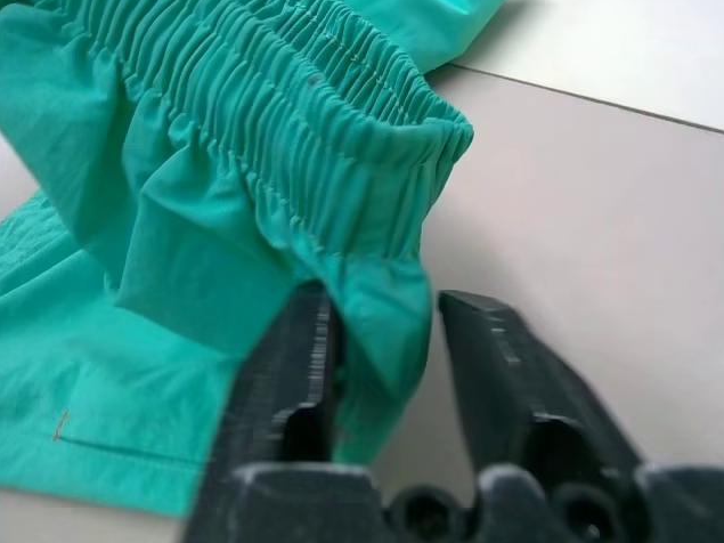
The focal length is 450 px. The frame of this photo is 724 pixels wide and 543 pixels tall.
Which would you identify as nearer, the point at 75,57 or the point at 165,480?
the point at 75,57

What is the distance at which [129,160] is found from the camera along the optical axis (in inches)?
3.93

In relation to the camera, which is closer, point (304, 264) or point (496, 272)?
point (304, 264)

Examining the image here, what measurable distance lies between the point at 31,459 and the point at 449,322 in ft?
0.523

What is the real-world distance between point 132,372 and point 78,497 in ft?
0.140

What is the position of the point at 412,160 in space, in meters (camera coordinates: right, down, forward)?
(0.009, -0.019, 0.079)

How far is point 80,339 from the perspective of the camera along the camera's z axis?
169mm

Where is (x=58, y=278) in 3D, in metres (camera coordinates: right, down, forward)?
(-0.127, 0.003, 0.186)

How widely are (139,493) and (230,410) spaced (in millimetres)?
109

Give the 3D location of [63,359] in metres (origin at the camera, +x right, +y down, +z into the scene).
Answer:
(-0.110, 0.033, 0.164)

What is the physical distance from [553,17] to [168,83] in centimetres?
23.6

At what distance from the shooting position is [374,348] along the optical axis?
0.077 meters

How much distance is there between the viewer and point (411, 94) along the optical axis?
10.4 centimetres

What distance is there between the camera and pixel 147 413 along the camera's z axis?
13.9cm

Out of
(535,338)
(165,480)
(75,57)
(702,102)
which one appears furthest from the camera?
(702,102)

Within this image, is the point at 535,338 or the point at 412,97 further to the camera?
the point at 412,97

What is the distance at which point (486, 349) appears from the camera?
0.232 ft

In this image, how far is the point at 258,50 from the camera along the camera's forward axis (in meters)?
0.090

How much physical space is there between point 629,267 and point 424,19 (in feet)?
0.534

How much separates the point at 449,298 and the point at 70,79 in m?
0.099

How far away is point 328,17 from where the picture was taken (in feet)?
0.351

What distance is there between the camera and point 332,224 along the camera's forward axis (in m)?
0.083

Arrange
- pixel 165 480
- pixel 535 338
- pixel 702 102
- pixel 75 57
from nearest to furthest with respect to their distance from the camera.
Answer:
pixel 535 338 → pixel 75 57 → pixel 165 480 → pixel 702 102
